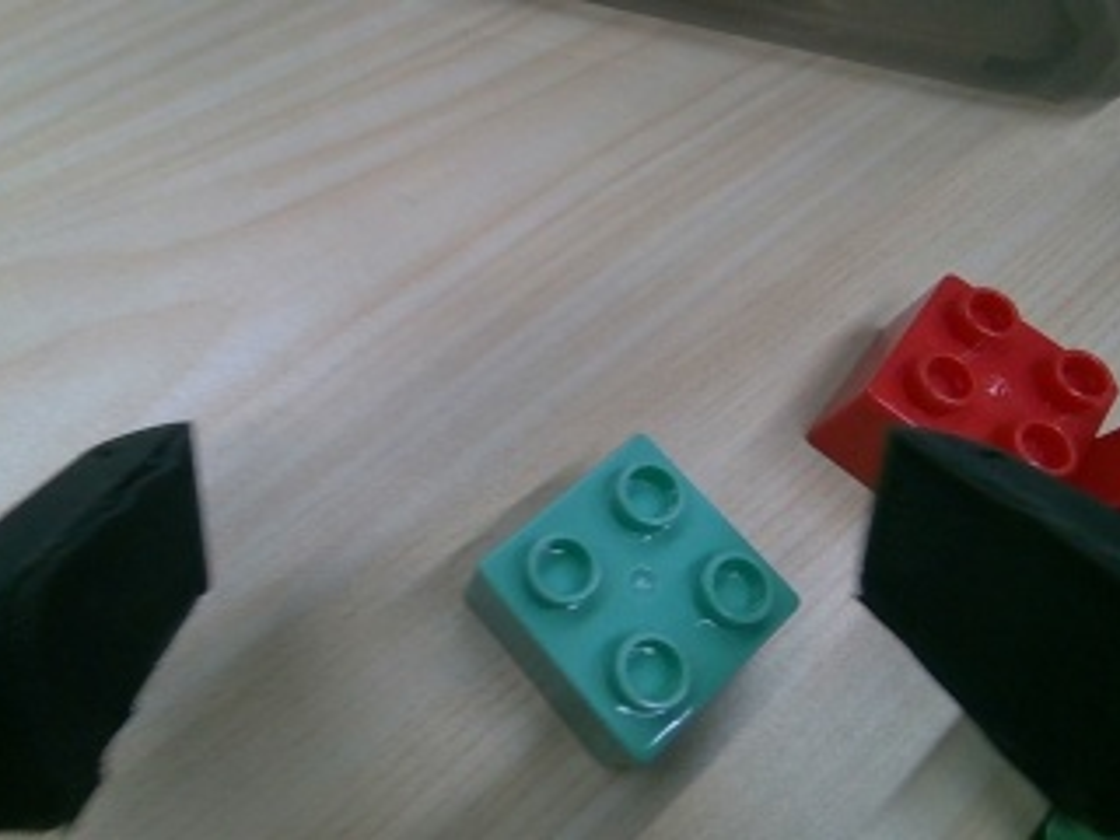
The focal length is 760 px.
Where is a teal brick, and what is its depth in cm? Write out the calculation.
Position in the image: (631, 600)
Edge pixels: (546, 510), (714, 694)
Span in pixels = sqrt((714 - 546)^2 + (694 - 510)^2) = 249 px
Real span ≈ 3.2 cm
Distance = focal length * real span / span in pixels = 760 * 3.2 / 249 = 9.8 cm
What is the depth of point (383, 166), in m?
0.148
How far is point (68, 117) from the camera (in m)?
0.145
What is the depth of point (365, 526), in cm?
11.9
